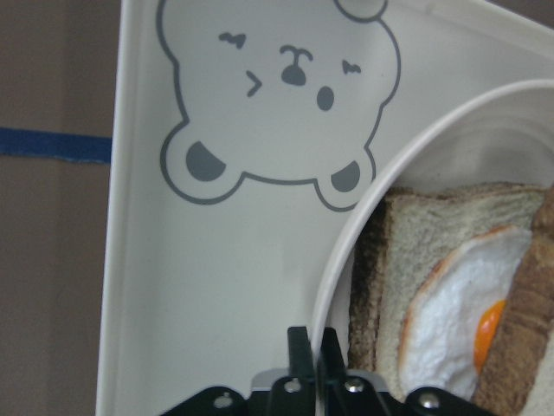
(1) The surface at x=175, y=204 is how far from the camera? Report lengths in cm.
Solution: 16.5 centimeters
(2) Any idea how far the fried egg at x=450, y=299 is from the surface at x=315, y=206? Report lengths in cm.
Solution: 7.2 centimeters
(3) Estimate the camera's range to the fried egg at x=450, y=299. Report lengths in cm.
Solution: 16.6 centimeters
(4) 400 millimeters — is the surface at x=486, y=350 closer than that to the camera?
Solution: yep
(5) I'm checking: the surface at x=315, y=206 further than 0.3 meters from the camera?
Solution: nope
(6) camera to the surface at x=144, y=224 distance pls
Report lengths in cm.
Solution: 16.1 centimeters
